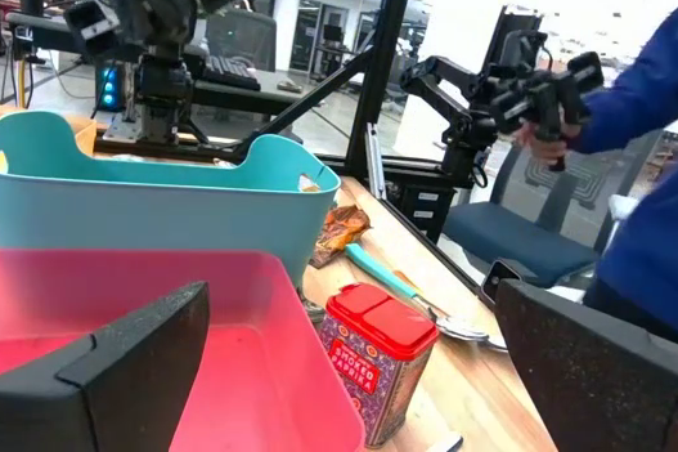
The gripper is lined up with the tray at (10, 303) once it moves 219 millimeters left and 92 millimeters down.
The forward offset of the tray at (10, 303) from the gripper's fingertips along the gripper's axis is 149 millimeters.
